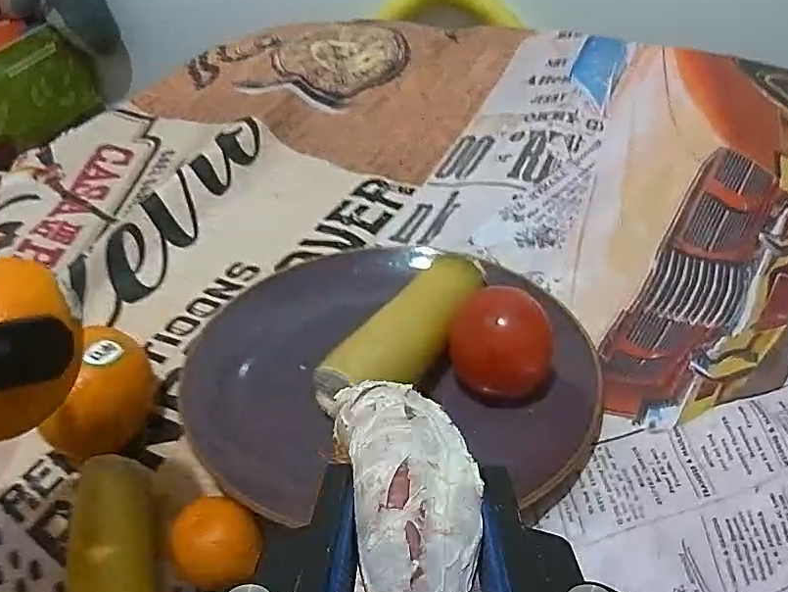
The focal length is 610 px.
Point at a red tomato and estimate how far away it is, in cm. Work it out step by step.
Pixel: (500, 340)
Edge pixels: (501, 285), (501, 404)
Size in pixels = 404 - 285 = 119 px
True size ≈ 5.3 cm
Distance from the camera = focal length · true size / size in pixels = 610 · 5.3 / 119 = 27.2 cm
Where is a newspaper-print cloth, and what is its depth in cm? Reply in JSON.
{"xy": [768, 523], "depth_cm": 20.9}
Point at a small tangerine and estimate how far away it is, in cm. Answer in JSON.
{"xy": [214, 542], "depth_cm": 20.4}
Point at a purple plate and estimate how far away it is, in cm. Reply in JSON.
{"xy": [252, 396], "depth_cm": 27.7}
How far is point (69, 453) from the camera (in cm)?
25.2
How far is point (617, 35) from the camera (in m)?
1.11
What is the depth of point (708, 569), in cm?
20.1
